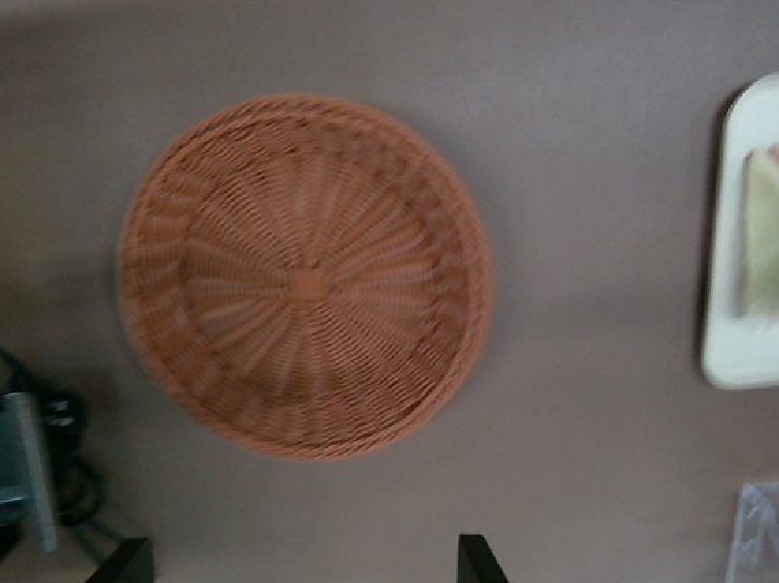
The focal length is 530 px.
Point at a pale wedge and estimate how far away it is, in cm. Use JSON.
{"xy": [776, 232], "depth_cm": 45.0}
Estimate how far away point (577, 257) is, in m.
0.46
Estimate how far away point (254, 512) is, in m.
0.54
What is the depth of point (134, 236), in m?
0.40
